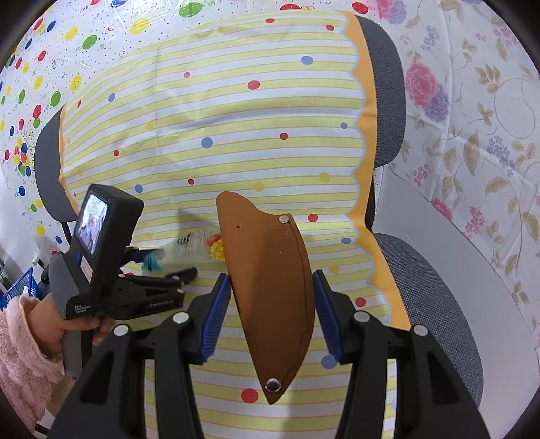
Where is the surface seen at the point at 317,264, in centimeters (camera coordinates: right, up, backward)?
(6.1, -4.7, -25.6)

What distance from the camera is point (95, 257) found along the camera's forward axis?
0.12 metres

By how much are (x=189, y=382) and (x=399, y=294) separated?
22.3 centimetres

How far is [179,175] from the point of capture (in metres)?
0.27

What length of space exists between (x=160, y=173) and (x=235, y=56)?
196 mm

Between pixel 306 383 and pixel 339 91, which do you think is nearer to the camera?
pixel 306 383

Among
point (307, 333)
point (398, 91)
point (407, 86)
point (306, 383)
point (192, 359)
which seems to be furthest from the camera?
point (407, 86)

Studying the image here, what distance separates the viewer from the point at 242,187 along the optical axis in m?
0.28

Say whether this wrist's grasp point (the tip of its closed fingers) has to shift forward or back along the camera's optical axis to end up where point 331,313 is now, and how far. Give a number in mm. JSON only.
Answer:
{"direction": "back", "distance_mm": 47}

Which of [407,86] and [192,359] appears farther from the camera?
[407,86]

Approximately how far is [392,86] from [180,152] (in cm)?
30.7

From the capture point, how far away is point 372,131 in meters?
0.23

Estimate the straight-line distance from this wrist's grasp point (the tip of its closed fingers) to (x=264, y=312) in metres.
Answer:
0.03

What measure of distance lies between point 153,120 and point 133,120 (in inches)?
1.43

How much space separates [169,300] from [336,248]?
21.6 centimetres

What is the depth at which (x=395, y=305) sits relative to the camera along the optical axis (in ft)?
0.60

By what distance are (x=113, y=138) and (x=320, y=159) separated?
0.31 metres

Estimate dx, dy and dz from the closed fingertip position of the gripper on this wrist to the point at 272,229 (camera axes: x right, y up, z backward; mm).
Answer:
(1, 35, -6)

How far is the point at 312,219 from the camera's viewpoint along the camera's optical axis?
0.32m

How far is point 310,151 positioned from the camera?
0.25 meters

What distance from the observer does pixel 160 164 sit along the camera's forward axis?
0.26 m

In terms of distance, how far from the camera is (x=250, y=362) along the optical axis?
16.5 centimetres

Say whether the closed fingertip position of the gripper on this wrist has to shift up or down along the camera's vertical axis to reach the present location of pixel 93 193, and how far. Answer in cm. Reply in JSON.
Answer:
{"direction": "up", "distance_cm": 6.6}

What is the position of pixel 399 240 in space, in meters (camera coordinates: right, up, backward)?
(0.186, -0.019, -0.257)

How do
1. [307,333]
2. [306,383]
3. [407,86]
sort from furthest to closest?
[407,86], [306,383], [307,333]

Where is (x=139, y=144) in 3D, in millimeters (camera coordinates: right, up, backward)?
(-189, 121, -241)

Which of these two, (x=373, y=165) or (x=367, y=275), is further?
(x=373, y=165)
